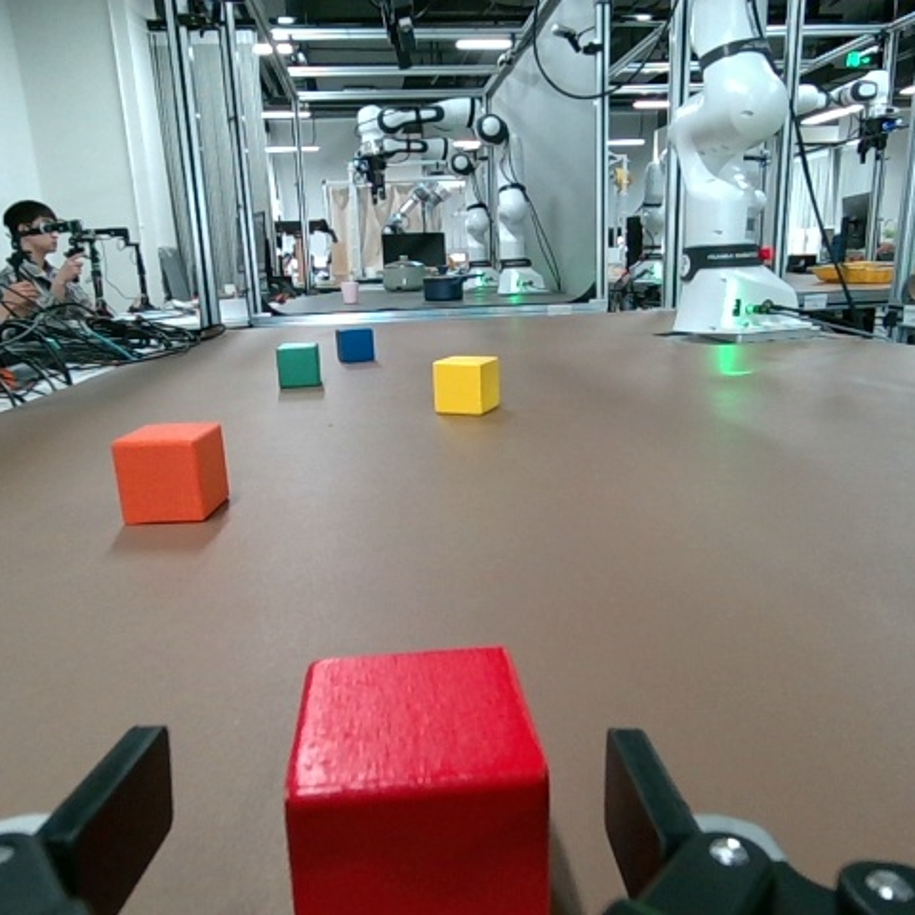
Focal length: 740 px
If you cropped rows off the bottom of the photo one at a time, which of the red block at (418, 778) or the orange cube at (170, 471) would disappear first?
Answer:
The red block
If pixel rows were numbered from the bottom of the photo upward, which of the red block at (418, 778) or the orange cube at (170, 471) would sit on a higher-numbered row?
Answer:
The orange cube
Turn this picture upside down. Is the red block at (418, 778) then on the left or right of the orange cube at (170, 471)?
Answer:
Left
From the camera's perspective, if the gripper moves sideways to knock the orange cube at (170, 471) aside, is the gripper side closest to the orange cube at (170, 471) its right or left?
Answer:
Left
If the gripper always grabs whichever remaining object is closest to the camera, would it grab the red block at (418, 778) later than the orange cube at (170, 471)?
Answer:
No
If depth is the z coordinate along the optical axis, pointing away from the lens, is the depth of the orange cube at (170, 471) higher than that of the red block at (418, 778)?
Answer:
Yes
